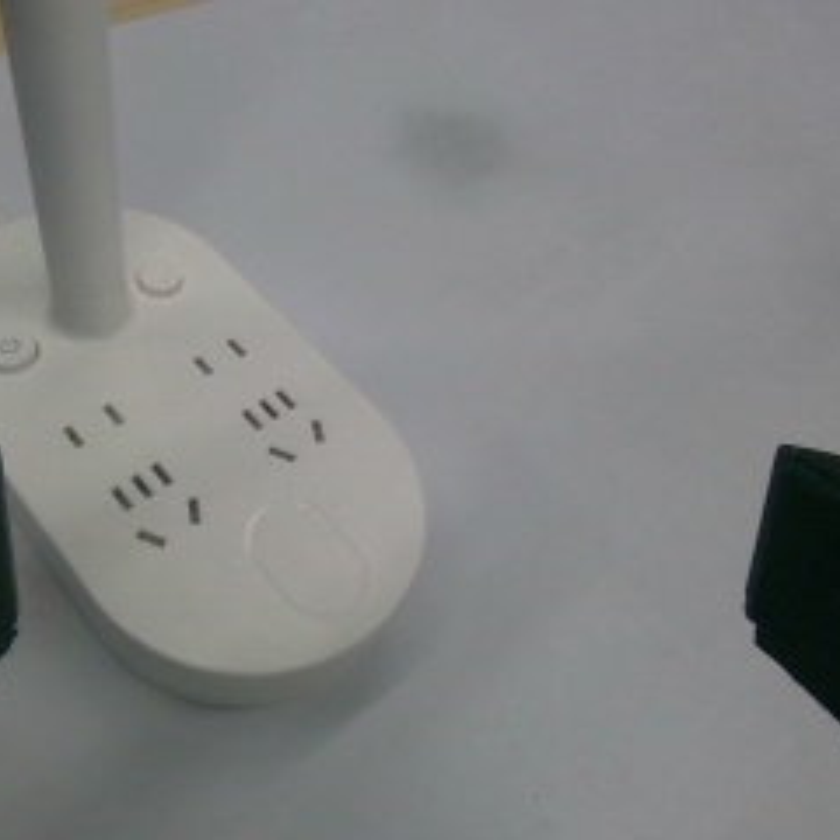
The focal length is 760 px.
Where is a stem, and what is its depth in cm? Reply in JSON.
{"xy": [68, 159], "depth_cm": 17.8}
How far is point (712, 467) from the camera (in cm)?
27.8
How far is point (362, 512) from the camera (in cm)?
21.1
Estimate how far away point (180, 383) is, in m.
0.225
